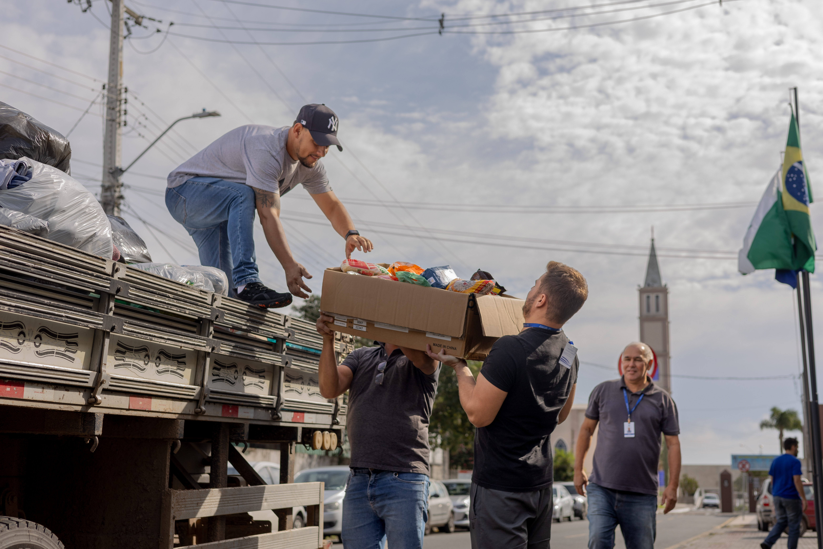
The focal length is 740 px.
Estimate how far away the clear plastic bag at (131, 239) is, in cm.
489.5
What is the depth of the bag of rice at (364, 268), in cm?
412.5
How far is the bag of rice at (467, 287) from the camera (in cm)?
389.3
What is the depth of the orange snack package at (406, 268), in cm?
416.8
